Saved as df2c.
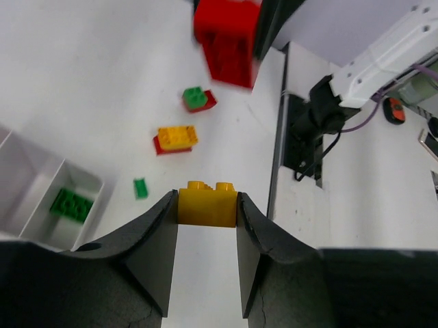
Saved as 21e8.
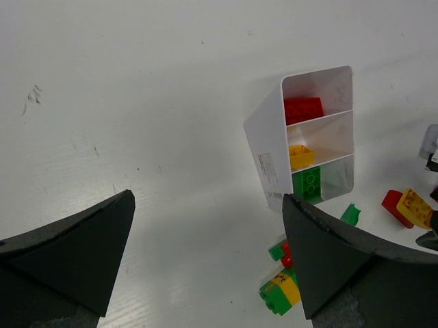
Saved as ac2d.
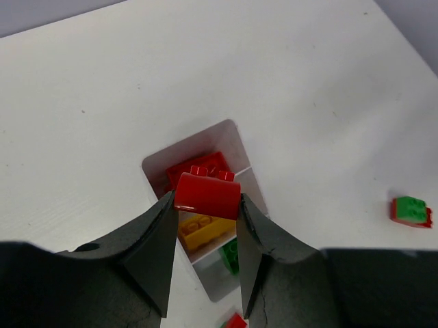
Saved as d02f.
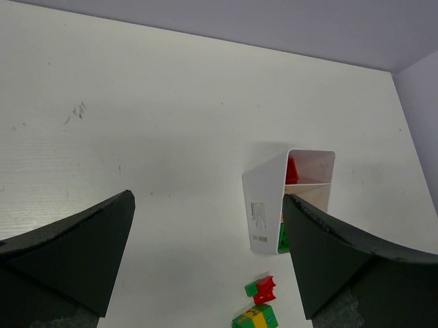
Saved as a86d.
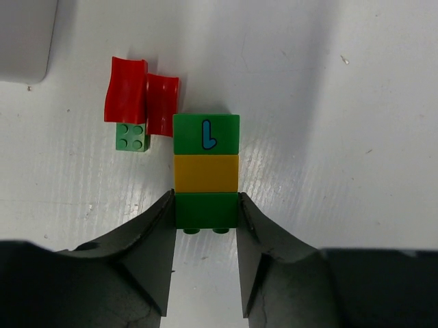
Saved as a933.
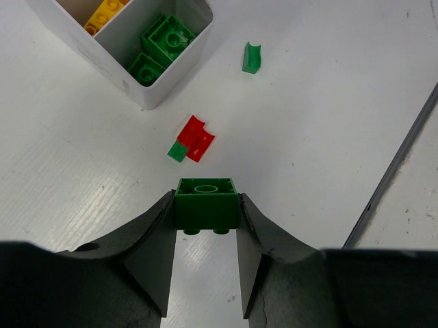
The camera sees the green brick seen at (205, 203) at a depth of 13.4 cm.
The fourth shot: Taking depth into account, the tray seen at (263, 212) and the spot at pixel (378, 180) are 39.2 cm apart.
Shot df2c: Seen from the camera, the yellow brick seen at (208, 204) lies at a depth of 13.8 cm.
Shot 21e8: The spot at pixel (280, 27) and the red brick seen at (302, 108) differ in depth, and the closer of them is the red brick seen at (302, 108).
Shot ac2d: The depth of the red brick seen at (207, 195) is 13.5 cm.
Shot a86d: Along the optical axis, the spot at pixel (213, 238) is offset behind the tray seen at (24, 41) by 5.1 cm.
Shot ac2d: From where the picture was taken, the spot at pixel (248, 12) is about 46.4 cm away.
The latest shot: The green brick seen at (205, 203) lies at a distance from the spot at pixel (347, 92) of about 28.5 cm.
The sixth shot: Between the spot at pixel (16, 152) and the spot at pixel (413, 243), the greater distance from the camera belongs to the spot at pixel (413, 243).
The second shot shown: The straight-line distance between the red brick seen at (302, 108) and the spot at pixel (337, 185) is 11.7 cm.
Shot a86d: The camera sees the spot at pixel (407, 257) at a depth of 3.3 cm.
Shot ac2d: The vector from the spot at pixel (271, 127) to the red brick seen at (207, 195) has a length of 29.6 cm.
